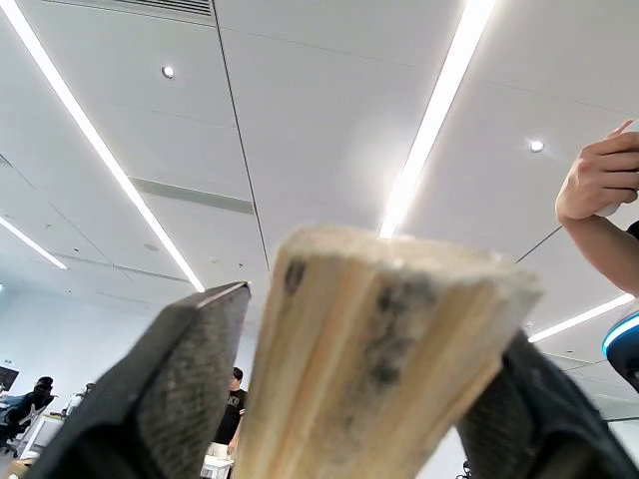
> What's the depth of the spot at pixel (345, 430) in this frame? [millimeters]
70 mm
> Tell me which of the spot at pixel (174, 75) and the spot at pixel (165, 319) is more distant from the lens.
the spot at pixel (174, 75)
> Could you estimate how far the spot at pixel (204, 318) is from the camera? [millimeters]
69 mm
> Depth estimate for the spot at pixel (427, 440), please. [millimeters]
66 mm
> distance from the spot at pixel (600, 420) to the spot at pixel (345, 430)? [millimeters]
51 mm
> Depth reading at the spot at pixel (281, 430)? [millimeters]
76 mm
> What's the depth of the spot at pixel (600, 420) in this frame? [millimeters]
57 mm
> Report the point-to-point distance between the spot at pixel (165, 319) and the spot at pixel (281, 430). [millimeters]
39 mm
